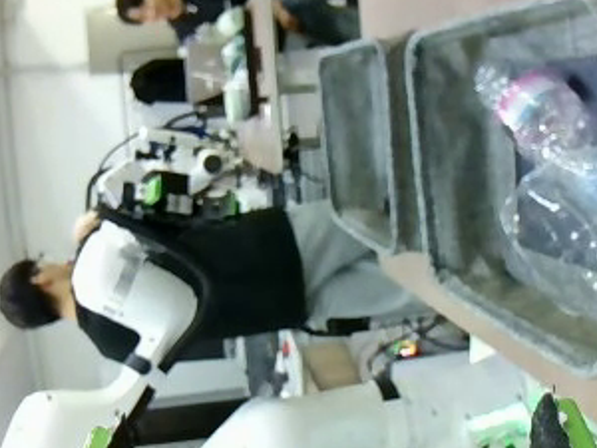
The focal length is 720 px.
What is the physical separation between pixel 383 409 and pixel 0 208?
4.950m

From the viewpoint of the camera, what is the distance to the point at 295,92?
250.8 cm

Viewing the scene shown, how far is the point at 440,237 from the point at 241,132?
6.694 feet

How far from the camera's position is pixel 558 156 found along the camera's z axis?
18.31 inches

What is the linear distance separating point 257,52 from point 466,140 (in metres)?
1.823

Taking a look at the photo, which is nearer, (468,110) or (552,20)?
(552,20)

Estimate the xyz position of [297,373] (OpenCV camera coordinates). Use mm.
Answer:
(-4, 507, 2444)

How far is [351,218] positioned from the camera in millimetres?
926

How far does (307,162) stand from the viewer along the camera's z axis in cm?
246.0

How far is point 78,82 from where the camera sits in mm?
5777

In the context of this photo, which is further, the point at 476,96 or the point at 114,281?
the point at 114,281

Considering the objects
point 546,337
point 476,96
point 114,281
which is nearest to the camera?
point 546,337

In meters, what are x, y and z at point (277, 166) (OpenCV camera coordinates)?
(-0.069, -0.188, 2.372)

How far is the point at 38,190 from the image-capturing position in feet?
19.060

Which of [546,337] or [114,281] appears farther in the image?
[114,281]

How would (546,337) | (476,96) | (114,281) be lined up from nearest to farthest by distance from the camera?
1. (546,337)
2. (476,96)
3. (114,281)

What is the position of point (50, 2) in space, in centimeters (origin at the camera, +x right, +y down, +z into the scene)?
(-207.5, -185.4, 569.5)

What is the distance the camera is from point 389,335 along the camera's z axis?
2.694 meters

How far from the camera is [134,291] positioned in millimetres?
1040

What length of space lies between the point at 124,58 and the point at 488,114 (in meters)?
5.551

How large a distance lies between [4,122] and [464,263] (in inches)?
226.28

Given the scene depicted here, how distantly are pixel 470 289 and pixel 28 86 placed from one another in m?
5.791

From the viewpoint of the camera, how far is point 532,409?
2.964 feet
